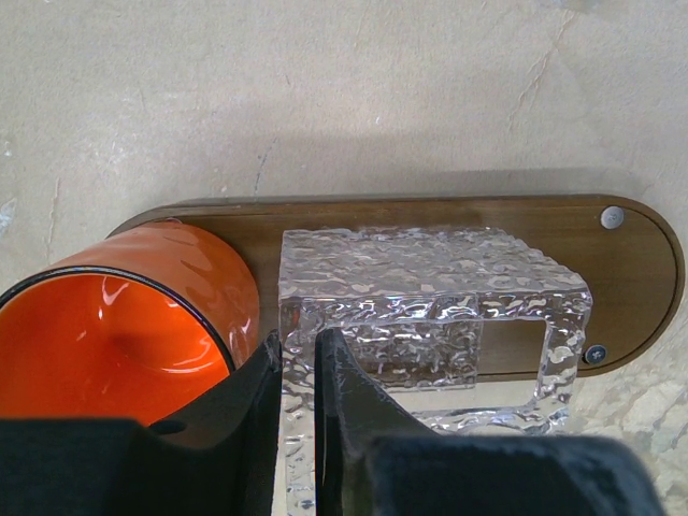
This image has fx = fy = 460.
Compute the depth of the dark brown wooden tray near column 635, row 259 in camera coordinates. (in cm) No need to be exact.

About 24 cm from the camera.

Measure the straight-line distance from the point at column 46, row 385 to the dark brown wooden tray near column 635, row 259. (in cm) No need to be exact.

It's about 28 cm.

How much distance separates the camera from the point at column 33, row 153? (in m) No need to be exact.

Roughly 0.23 m from the viewpoint.

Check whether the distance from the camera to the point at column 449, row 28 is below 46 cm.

yes

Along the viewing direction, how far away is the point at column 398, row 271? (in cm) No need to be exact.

The point at column 398, row 271 sits about 16 cm away.

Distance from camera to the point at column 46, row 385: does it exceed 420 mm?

no

